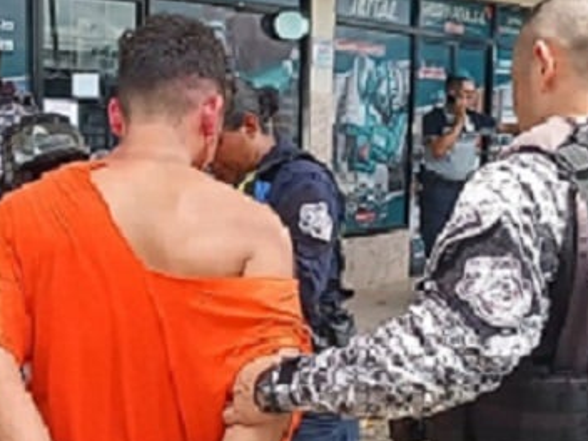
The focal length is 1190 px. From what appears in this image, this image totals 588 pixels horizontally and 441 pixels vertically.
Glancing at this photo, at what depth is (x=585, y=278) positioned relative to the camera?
1.81m

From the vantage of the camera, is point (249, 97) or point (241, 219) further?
point (249, 97)

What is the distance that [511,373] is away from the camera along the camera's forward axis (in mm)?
1863

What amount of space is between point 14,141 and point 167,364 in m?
1.82

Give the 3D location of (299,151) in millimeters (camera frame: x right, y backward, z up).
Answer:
(14, -3206, 185)

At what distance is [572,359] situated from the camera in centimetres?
184

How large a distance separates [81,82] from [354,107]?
3318mm

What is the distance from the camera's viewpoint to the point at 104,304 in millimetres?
1785

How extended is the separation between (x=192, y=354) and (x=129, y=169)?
308 millimetres

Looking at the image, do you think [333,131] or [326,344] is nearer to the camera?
[326,344]

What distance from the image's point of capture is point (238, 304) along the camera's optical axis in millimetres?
1816

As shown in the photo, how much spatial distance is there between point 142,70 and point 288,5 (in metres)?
7.39

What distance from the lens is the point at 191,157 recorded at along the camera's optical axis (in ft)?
6.33

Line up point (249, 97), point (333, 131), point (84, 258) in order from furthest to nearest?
point (333, 131)
point (249, 97)
point (84, 258)

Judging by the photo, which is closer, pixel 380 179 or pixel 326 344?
pixel 326 344

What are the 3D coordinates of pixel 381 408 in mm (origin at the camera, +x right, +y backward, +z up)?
(126, -1731, -272)

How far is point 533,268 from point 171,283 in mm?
532

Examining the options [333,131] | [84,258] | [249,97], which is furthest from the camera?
[333,131]

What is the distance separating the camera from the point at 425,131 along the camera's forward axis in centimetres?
928

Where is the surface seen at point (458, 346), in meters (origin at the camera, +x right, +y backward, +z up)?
(0.23, -1.70, -0.18)

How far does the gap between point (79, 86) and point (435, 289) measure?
5.85 meters

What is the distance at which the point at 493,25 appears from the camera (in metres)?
12.1

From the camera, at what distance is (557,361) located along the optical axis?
1.85 m
